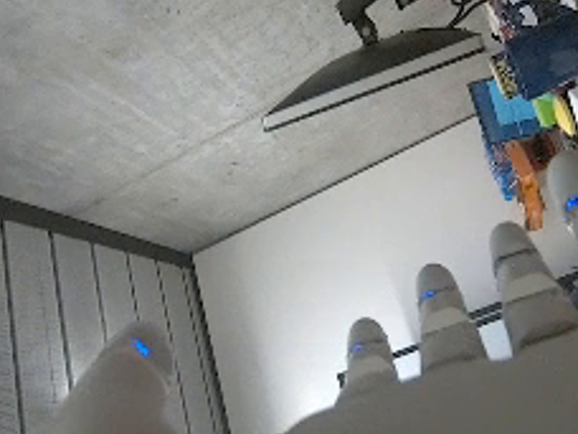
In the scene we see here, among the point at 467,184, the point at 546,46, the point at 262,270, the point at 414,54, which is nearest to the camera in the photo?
the point at 546,46

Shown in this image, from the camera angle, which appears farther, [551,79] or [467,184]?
[467,184]

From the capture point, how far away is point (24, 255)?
183.4 centimetres

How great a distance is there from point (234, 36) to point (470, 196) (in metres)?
1.212

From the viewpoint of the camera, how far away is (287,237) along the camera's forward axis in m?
2.557

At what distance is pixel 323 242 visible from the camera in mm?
2485

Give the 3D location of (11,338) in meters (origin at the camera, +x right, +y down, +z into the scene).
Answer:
(-0.824, 0.334, 1.694)

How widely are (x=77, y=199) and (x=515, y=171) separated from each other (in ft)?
4.919

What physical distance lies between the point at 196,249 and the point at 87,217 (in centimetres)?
68.7

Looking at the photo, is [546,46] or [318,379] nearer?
[546,46]

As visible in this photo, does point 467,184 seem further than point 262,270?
No

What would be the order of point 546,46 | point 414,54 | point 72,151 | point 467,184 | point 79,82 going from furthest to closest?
point 467,184, point 72,151, point 79,82, point 414,54, point 546,46

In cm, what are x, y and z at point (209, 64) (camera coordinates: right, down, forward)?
(-22.0, -39.0, 157.6)

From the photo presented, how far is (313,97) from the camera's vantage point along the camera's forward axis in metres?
0.938

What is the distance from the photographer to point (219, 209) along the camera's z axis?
2.383 meters

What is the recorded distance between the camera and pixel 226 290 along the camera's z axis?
2.641 m

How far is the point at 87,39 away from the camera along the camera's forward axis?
4.504 feet

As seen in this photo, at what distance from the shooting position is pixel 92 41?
1.385m

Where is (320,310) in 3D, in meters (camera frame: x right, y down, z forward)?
(0.141, 0.375, 2.433)

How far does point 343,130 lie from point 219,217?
67.5 cm

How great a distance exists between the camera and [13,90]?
4.733 ft

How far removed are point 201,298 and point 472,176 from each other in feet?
4.371

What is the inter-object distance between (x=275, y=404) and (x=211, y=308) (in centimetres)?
51.4
